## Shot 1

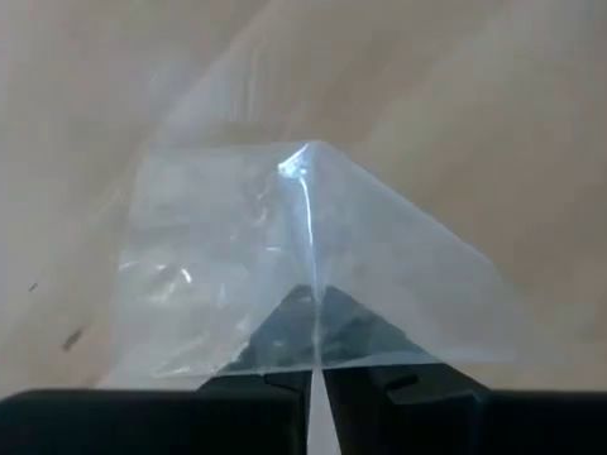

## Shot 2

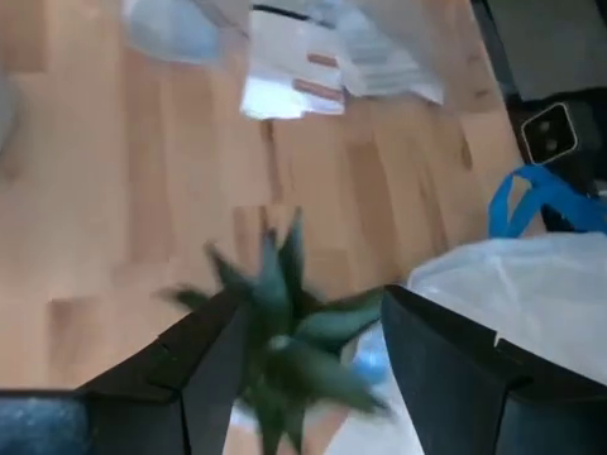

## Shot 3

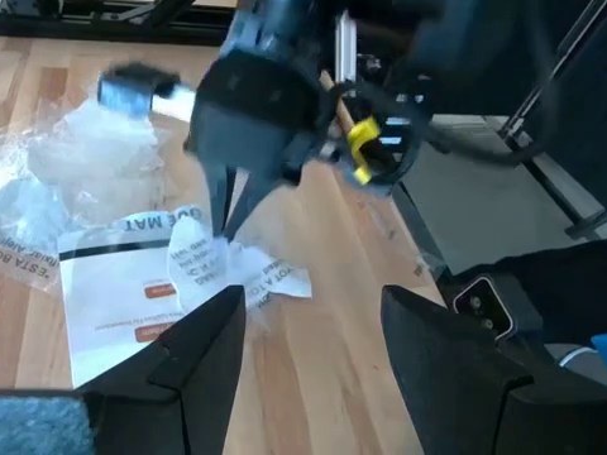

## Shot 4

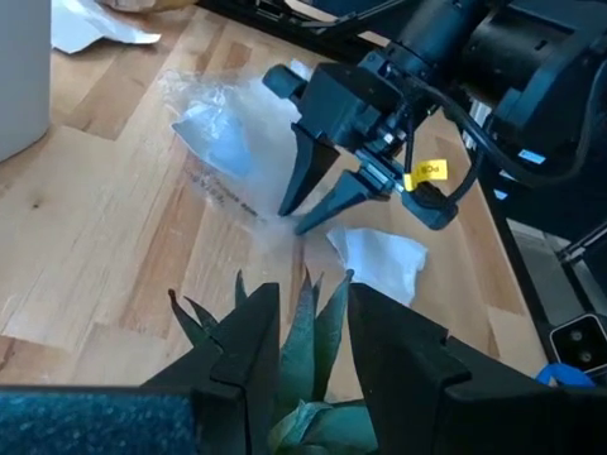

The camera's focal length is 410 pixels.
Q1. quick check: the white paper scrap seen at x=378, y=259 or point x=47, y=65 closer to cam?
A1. point x=47, y=65

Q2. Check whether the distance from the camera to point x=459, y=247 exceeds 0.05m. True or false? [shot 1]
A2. true

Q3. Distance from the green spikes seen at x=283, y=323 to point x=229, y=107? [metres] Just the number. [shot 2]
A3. 0.208

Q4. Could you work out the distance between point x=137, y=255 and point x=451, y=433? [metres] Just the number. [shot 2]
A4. 0.257

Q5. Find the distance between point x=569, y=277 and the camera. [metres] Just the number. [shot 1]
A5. 0.135

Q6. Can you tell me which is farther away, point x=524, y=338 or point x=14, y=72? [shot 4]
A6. point x=524, y=338

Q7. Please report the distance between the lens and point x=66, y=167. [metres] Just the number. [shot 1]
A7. 0.116

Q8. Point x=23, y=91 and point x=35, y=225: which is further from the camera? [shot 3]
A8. point x=23, y=91

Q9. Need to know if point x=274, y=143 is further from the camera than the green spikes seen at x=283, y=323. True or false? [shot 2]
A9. true

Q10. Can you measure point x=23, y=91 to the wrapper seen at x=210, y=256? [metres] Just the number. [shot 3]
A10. 0.280

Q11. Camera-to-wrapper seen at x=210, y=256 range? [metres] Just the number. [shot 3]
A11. 0.323

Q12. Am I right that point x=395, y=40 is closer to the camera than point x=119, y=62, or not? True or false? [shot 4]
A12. true

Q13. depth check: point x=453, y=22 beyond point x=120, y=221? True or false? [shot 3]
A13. false

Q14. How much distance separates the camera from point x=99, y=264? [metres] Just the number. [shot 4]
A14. 0.255

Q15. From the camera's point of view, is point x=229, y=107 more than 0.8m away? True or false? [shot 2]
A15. false

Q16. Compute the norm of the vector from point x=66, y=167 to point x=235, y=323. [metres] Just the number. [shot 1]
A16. 0.072

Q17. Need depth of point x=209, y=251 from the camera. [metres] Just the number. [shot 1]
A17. 0.127

